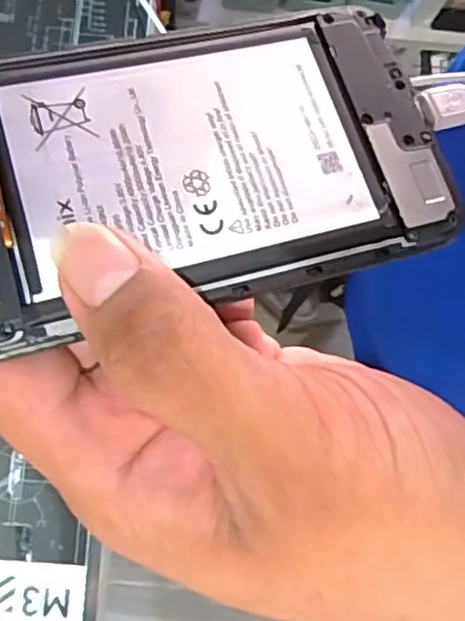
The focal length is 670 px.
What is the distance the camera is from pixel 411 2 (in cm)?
107.2

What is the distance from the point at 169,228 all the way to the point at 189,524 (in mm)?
64

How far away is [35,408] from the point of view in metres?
0.142

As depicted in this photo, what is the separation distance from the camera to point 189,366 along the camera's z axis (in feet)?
0.397

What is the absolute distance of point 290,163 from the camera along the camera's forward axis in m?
0.166

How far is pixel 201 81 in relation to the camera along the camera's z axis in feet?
0.545

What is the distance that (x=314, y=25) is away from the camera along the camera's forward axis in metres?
0.180

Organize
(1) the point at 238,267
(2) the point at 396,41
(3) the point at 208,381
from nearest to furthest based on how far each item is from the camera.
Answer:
(3) the point at 208,381, (1) the point at 238,267, (2) the point at 396,41

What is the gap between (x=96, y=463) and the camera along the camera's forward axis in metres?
0.139

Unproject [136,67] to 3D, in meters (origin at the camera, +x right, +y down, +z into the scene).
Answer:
(-0.024, -0.062, 0.163)

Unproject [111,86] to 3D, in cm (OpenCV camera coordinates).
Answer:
(-3.0, -5.6, 16.0)

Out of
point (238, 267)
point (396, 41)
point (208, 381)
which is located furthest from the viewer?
point (396, 41)

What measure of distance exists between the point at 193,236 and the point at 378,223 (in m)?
0.047

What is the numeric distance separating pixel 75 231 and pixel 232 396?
5.0 cm

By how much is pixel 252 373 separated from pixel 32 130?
7.9cm

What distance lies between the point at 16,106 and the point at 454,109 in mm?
116

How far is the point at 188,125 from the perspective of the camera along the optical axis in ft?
0.532

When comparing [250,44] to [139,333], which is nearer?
[139,333]

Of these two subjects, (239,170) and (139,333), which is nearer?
(139,333)

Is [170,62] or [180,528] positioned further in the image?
[170,62]

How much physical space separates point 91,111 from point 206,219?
0.039 m

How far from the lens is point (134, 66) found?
0.163 meters

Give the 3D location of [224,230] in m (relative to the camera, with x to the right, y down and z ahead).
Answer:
(-0.002, -0.019, 0.157)
